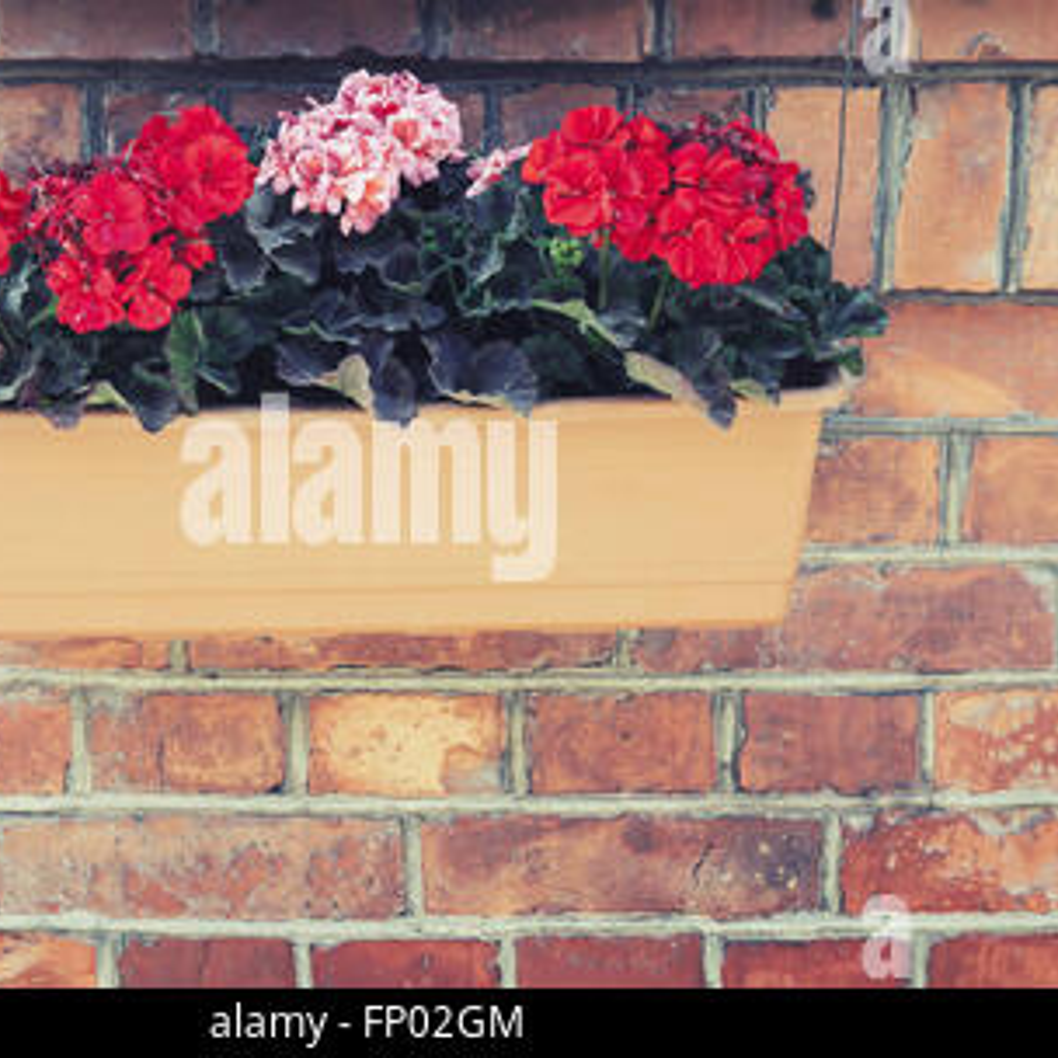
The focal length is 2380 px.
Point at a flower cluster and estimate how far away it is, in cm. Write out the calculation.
Position in the image: (673, 193)
Endpoints: (527, 158), (805, 224)
Size in pixels = sqrt((805 - 527)**2 + (224 - 158)**2) = 286 px
Real size ~ 13.7 cm
Depth = focal length * real size / size in pixels = 2380 * 13.7 / 286 = 114.0 cm
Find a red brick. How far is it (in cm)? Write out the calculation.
Position in the image: (405, 652)
Endpoints: (189, 652), (610, 649)
Size in pixels = sqrt((610 - 189)**2 + (652 - 649)**2) = 421 px
Real size ~ 24.4 cm
Depth = focal length * real size / size in pixels = 2380 * 24.4 / 421 = 137.9 cm
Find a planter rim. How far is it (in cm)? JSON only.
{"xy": [436, 412], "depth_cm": 117.5}
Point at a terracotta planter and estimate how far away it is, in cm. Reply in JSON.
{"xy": [161, 572], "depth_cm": 121.0}
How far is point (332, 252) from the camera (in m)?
1.197
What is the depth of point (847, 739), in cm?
138.4
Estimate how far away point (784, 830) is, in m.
1.393
